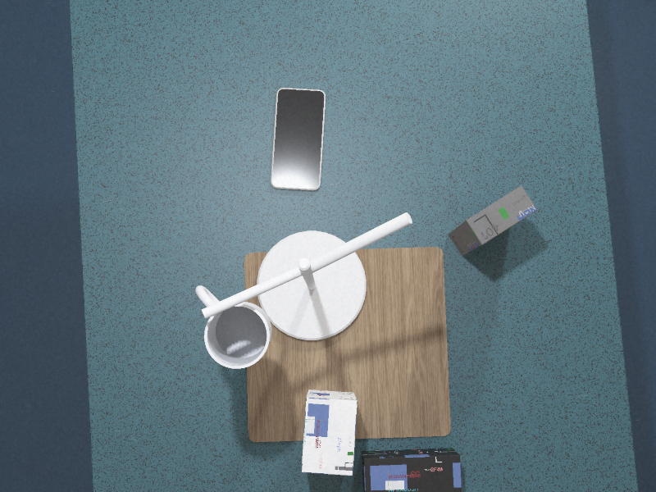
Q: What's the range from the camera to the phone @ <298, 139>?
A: 131cm
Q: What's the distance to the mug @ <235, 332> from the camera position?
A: 105cm
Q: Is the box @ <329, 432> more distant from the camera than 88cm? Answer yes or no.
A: yes
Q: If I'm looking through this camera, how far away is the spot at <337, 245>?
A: 129cm
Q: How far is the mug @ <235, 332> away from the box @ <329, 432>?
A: 19cm
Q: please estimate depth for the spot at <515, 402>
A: 128cm
